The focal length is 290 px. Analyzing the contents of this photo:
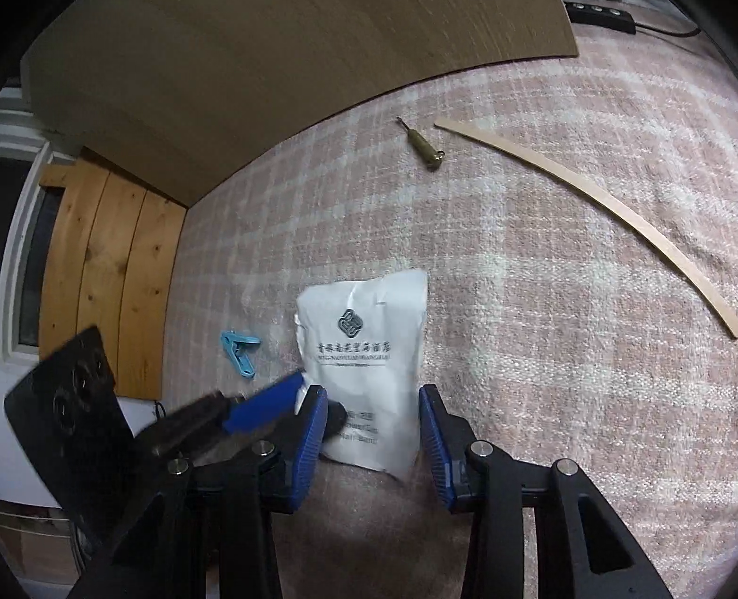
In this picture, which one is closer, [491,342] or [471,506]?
[471,506]

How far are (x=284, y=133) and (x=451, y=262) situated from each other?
22.0cm

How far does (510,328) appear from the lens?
0.355 ft

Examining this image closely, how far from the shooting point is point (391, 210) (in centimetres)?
15.7

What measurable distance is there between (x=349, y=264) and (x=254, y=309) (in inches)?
4.16

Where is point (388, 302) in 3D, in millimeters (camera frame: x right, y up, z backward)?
(9, -1, -140)

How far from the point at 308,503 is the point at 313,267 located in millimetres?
160

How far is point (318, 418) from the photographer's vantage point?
102 millimetres

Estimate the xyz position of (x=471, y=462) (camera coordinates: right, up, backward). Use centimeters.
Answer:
(2.9, -4.6, -7.0)

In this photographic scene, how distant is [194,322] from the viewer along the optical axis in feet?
1.048

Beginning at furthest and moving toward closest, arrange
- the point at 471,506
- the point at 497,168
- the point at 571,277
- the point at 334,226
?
the point at 334,226
the point at 497,168
the point at 571,277
the point at 471,506

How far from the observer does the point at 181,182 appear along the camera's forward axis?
0.355 meters

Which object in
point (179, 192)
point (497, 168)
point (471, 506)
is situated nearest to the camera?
point (471, 506)

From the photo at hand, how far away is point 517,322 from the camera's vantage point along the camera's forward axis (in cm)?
10.7

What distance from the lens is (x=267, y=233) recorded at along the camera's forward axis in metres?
0.236

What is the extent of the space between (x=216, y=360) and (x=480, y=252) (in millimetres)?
264

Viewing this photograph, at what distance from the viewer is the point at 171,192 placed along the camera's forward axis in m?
0.388

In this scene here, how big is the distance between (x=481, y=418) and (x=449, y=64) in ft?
0.672

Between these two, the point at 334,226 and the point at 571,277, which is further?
the point at 334,226

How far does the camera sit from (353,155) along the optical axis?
18.5 cm

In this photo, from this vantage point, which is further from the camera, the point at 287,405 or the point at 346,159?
the point at 346,159

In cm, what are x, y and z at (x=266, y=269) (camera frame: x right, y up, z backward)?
(-8.3, 2.5, -22.6)
